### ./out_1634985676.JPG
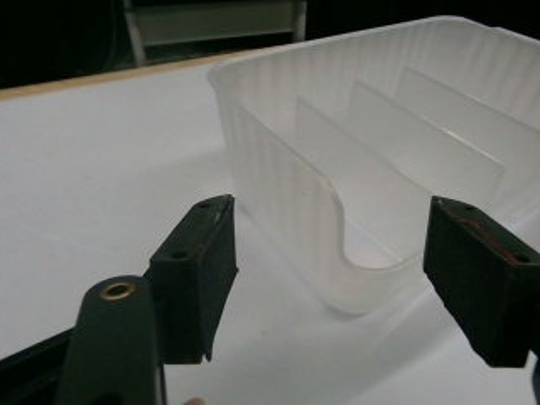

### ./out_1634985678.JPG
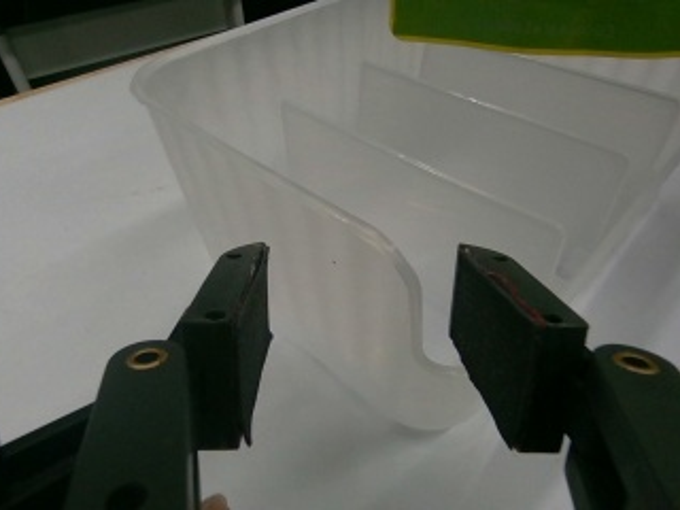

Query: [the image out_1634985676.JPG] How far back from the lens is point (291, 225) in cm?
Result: Around 19.9 centimetres
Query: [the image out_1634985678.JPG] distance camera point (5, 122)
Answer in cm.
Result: Around 31.7 centimetres
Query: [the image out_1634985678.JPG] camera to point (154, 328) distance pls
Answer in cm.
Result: Around 19.0 centimetres
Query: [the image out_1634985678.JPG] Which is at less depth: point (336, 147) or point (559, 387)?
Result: Point (559, 387)
